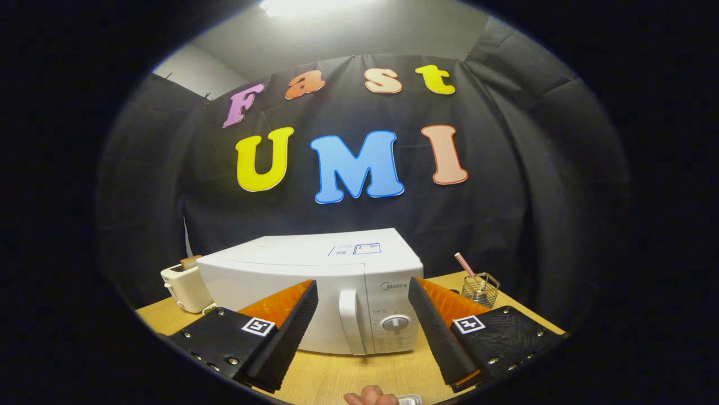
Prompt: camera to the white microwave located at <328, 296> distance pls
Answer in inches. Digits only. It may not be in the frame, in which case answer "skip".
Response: 8.5

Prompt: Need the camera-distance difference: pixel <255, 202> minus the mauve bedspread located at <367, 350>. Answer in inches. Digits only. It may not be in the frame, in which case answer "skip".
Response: skip

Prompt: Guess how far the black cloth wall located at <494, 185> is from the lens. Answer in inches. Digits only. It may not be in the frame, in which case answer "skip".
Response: 23.1

